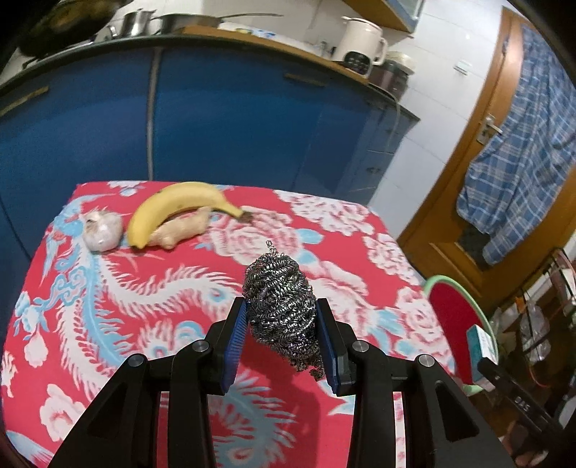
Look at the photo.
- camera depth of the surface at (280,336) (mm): 102
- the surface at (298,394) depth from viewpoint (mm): 159
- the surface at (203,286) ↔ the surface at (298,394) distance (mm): 137
